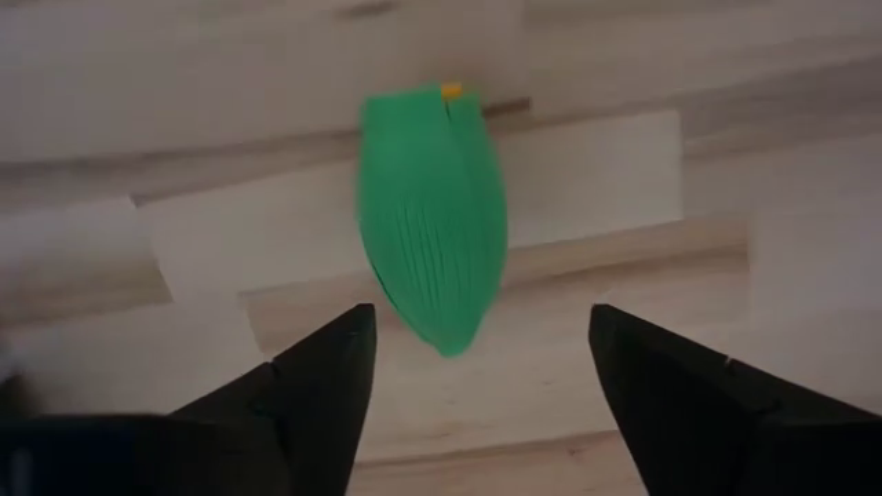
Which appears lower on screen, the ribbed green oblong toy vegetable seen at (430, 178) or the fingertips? the fingertips
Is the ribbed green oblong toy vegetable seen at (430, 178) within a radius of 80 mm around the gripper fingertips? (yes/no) yes
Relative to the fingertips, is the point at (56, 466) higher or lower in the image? lower
